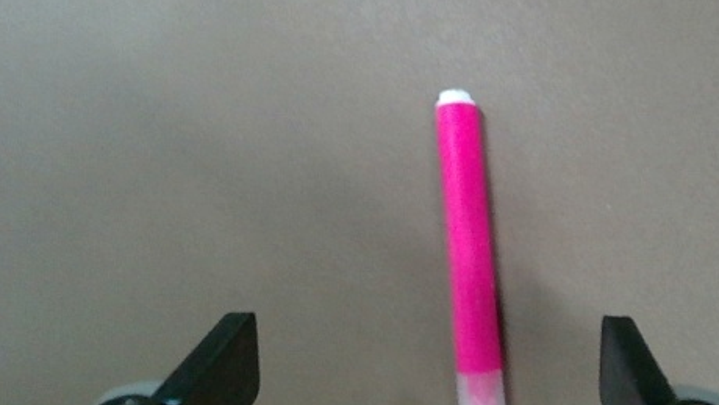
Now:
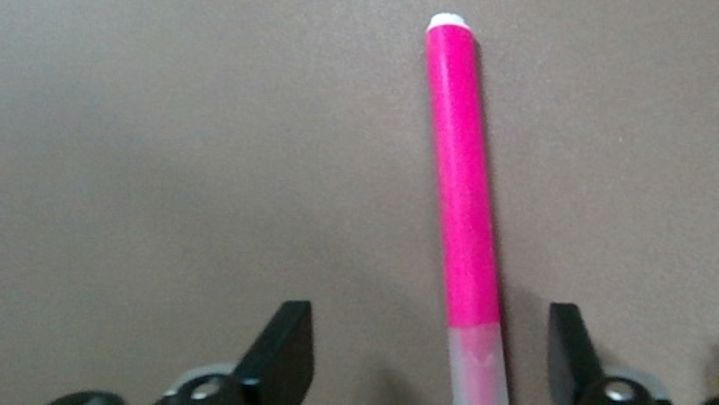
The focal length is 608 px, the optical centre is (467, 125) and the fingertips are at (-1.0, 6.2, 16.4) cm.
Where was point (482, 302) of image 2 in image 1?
[486, 351]
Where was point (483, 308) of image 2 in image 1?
[487, 356]
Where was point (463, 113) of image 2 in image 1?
[469, 182]
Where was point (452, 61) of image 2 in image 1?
[459, 136]
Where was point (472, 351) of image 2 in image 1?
[477, 395]
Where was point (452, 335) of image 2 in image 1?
[460, 379]
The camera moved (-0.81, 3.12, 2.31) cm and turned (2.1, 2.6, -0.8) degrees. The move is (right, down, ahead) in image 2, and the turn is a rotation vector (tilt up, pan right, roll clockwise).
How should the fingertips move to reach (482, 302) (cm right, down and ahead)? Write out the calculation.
Same point in image 1: (486, 351)
Lens distortion: small
With the camera's turn undone = (486, 351) rotated by (-2.1, -2.6, 0.8) degrees = (455, 377)
Parallax in y = 377 - 302 = 75 px
Pixels from centre = 377 - 125 = 252 px
Depth = (focal length * move down - pixels from centre * move ahead) / parallax = (608 * 3.12 - 252 * 2.31) / 75 = (1896.96 - 582.12) / 75 = 1314.84 / 75 = 17.5 cm
Right of the camera = (x - centre x) * depth / focal length = (482 - 467) * 17.5 / 608 = 0.4 cm
Down from the camera = (y - centre y) * depth / focal length = (302 - 125) * 17.5 / 608 = 5.1 cm
From the fingertips = (right, down, depth) - fingertips = (0.4, 5.1, 17.5) - (-1.0, 6.2, 16.4) = (1.4, -1.1, 1.1) cm
If I closed now, would that point be between the fingertips? maybe
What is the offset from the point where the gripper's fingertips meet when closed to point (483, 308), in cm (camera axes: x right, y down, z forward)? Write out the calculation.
Same point in image 1: (487, 356)
Lens distortion: small
With the camera's turn undone = (487, 356) rotated by (-2.1, -2.6, 0.8) degrees = (456, 382)
Parallax in y = 382 - 308 = 74 px
Pixels from centre = 382 - 125 = 257 px
Depth = (focal length * move down - pixels from centre * move ahead) / parallax = (608 * 3.12 - 257 * 2.31) / 74 = (1896.96 - 593.67) / 74 = 1303.29 / 74 = 17.6 cm
Right of the camera = (x - centre x) * depth / focal length = (483 - 467) * 17.6 / 608 = 0.5 cm
Down from the camera = (y - centre y) * depth / focal length = (308 - 125) * 17.6 / 608 = 5.3 cm
From the fingertips = (right, down, depth) - fingertips = (0.5, 5.3, 17.6) - (-1.0, 6.2, 16.4) = (1.5, -0.9, 1.2) cm
If I closed now, would that point be between the fingertips? maybe
